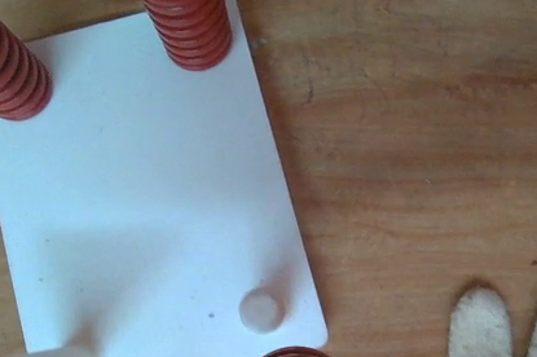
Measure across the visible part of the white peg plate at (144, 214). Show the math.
Actual span: about 12.0 cm
Edges: (4, 242), (281, 165)
Span in pixels = sqrt((281 - 4)^2 + (242 - 165)^2) = 288 px
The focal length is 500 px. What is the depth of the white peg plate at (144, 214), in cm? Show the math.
Depth = focal length * actual span / span in pixels = 500 * 12.0 / 288 = 20.8 cm
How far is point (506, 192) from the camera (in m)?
0.226
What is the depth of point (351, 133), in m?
0.229
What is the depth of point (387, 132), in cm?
22.9
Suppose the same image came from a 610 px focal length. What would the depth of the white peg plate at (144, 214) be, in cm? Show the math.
Depth = focal length * actual span / span in pixels = 610 * 12.0 / 288 = 25.4 cm
